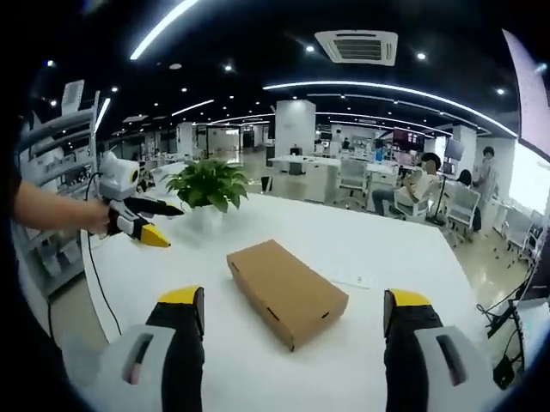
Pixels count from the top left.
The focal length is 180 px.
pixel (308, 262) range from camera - 0.59 metres.
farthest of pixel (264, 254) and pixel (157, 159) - Pixel (157, 159).
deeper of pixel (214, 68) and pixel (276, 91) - Pixel (276, 91).
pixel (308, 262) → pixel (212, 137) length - 6.38 metres.
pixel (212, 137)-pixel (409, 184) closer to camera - Pixel (409, 184).
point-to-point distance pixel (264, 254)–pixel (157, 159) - 6.59 metres.
